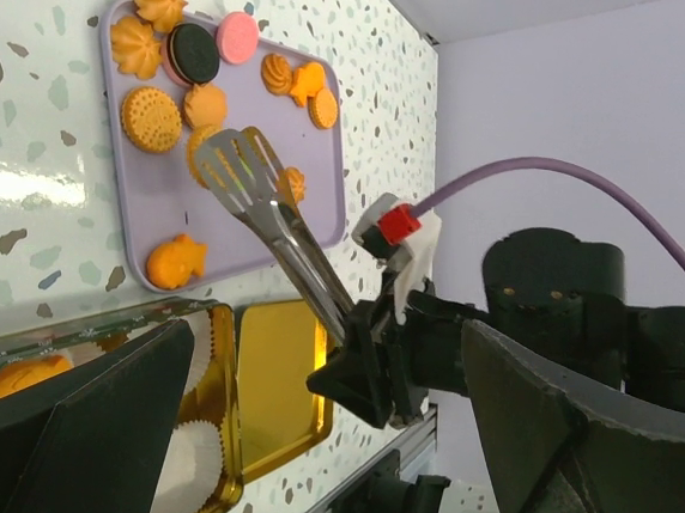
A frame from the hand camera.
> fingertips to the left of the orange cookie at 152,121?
No.
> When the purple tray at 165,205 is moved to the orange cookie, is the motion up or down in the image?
up
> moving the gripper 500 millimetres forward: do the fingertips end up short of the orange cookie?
No.
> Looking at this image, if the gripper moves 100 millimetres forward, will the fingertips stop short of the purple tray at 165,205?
Yes.
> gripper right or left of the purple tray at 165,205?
right
